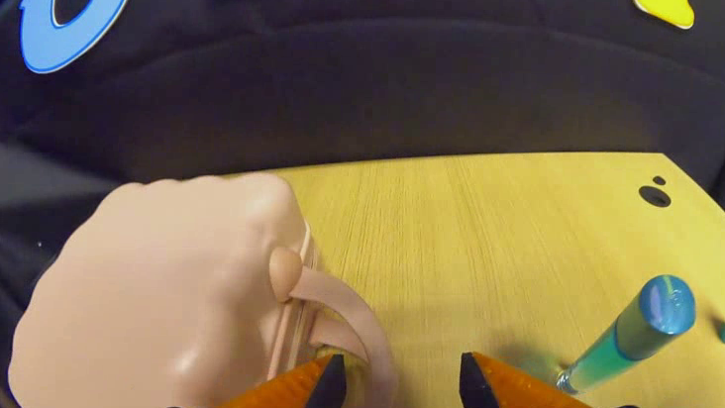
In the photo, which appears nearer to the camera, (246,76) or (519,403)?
(519,403)

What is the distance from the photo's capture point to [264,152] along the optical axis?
0.472m

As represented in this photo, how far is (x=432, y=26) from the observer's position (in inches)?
11.90

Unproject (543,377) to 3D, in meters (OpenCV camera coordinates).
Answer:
(0.137, 0.156, 0.183)

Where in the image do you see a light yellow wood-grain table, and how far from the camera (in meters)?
(483, 248), 0.317 meters

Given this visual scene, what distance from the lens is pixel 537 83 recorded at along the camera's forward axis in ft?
1.118

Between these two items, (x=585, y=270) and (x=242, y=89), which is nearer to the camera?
(x=585, y=270)

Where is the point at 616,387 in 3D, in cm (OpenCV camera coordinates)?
(19.5, 16.7, 14.8)

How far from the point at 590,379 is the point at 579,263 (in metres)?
0.170

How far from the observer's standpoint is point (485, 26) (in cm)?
29.3

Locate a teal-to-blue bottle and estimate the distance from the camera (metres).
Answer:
(627, 332), 0.101 metres

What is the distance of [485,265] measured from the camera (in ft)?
0.970

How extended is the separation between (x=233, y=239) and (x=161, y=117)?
38.2cm

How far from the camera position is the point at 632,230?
0.284 metres

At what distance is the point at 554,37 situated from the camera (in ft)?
0.938

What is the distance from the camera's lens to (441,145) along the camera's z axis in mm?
442

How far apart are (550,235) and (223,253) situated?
324 millimetres

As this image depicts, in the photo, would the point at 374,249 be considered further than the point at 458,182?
No

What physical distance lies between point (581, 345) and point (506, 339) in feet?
0.230

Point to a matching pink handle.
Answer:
(356,346)

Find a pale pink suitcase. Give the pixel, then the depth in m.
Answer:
(155, 307), 0.126 m
